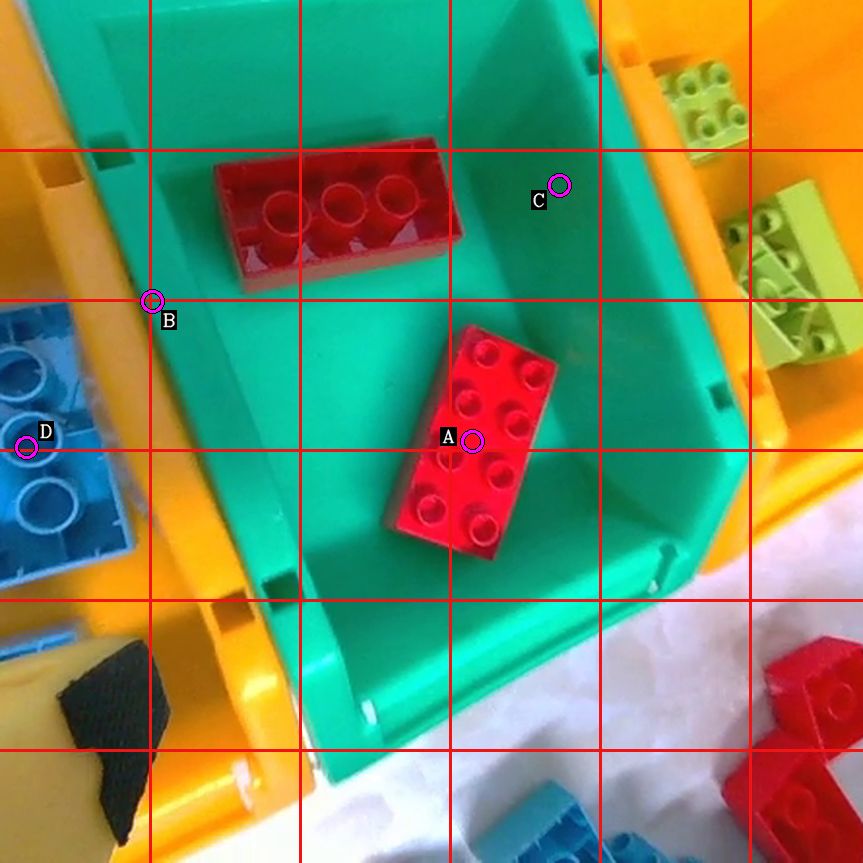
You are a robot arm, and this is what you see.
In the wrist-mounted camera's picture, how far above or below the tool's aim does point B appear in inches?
In the gripper frame, the vertical correction needed to align with point B is 1.1 inches up.

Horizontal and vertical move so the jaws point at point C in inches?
To center point C on the tool axis, the gripper moves 0.3 inches to the right and 1.3 inches up.

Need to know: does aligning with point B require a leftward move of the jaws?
Yes

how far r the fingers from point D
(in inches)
From the fingertips, the distance to point D comes to 5.9 inches.

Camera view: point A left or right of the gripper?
With the gripper as reference, point A sits to the left.

